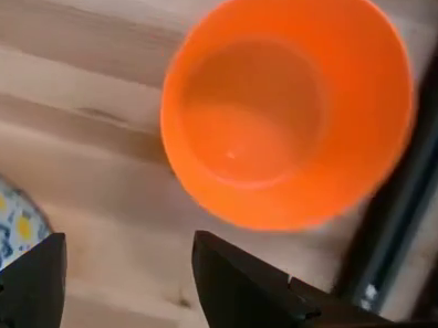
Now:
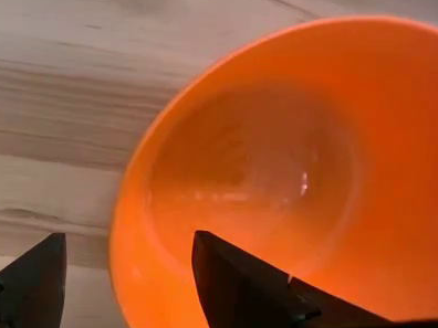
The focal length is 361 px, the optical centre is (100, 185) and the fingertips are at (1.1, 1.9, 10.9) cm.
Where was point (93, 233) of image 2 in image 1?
[148, 133]
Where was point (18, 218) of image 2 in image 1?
[96, 115]
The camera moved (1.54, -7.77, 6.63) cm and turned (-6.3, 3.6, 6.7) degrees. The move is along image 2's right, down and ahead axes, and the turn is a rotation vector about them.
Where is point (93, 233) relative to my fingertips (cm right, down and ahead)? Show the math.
Same point in image 1: (148, 133)
Lens distortion: small
Corrected for the turn = (148, 133) rotated by (6.3, -3.6, -6.7) degrees = (117, 88)
Disparity in y = 88 - 233 = -145 px
Pixels from centre = 88 - 185 = -97 px
Depth = (focal length * move down - pixels from centre * move ahead) / disparity = (361 * (-7.77) - (-97) * 6.63) / (-145) = (-2804.97 - (-643.11)) / (-145) = -2161.86 / (-145) = 14.9 cm
Right of the camera = (x - centre x) * depth / focal length = (93 - 100) * 14.9 / 361 = -0.3 cm
Down from the camera = (y - centre y) * depth / focal length = (233 - 185) * 14.9 / 361 = 2.0 cm
Offset = (right, down, depth) - fingertips = (-0.3, 2.0, 14.9) - (1.1, 1.9, 10.9) = (-1.4, 0.1, 4.0) cm
Would closing now pinch that exact spot? no
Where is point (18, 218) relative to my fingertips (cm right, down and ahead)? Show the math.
Same point in image 1: (96, 115)
Lens distortion: small
Corrected for the turn = (96, 115) rotated by (6.3, -3.6, -6.7) degrees = (62, 75)
Disparity in y = 75 - 218 = -143 px
Pixels from centre = 75 - 185 = -110 px
Depth = (focal length * move down - pixels from centre * move ahead) / disparity = (361 * (-7.77) - (-110) * 6.63) / (-143) = (-2804.97 - (-729.3)) / (-143) = -2075.67 / (-143) = 14.5 cm
Right of the camera = (x - centre x) * depth / focal length = (18 - 100) * 14.5 / 361 = -3.3 cm
Down from the camera = (y - centre y) * depth / focal length = (218 - 185) * 14.5 / 361 = 1.3 cm
Offset = (right, down, depth) - fingertips = (-3.3, 1.3, 14.5) - (1.1, 1.9, 10.9) = (-4.4, -0.6, 3.6) cm
Would closing now pinch that exact spot? no
